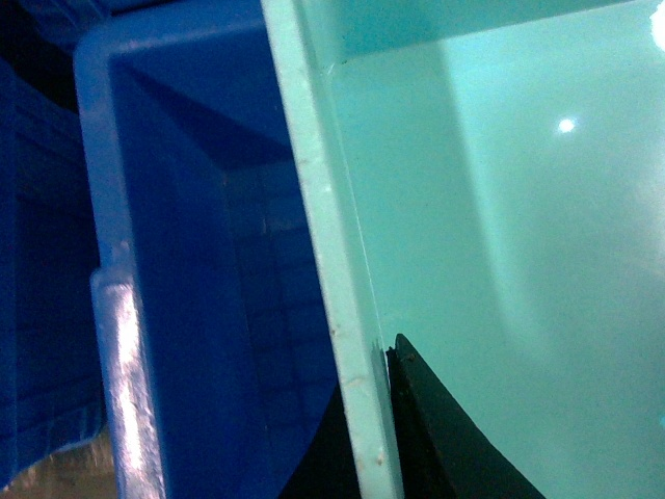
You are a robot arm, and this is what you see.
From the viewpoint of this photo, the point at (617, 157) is 14.6 centimetres away.
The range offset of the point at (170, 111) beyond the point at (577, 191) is 9.5 centimetres.
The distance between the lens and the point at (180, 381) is 19.7 centimetres.
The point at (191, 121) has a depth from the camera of 25.8 centimetres.
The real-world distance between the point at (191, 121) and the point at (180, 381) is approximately 15.5 centimetres.
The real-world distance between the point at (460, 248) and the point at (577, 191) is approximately 4.6 centimetres.
